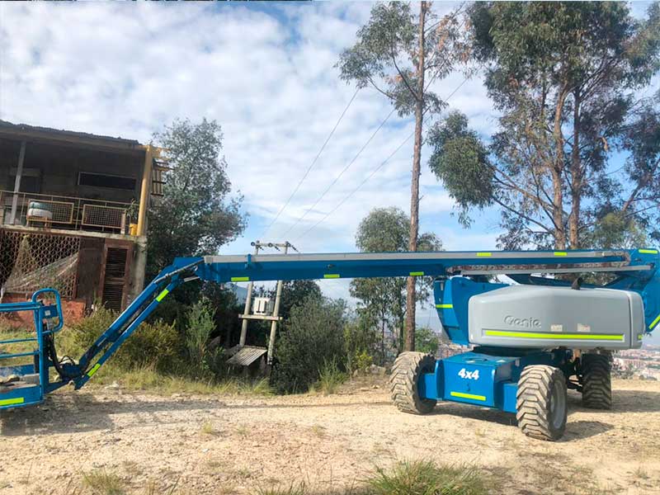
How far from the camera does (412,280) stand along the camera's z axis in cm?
1523

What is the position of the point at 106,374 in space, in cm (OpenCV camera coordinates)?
(-400, 229, 959)

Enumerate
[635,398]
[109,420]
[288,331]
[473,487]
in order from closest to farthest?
[473,487], [109,420], [635,398], [288,331]

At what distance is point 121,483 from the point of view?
461 centimetres

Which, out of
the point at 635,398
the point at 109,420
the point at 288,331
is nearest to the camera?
the point at 109,420

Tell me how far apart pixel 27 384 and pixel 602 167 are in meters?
17.8

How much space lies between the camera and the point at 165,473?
4.93 metres

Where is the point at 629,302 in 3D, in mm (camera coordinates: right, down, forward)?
(4601, 844, 8219)

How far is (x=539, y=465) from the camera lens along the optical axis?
5.76m

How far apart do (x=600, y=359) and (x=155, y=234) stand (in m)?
14.2

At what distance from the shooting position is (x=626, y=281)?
367 inches

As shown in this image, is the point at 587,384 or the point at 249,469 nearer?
the point at 249,469

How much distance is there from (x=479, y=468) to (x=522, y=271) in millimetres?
4000

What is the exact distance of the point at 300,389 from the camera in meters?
13.2

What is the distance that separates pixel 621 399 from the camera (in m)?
10.6

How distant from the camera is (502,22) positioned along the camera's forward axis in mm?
16625

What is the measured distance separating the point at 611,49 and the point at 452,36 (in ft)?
16.4

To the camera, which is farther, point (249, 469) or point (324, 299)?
point (324, 299)

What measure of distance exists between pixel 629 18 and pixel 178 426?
17469 mm

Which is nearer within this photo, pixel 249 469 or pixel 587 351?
pixel 249 469

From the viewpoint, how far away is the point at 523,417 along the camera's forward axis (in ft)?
22.9

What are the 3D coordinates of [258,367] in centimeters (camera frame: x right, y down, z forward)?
(-207, 347, 1546)

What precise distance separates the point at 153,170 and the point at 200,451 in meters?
15.5
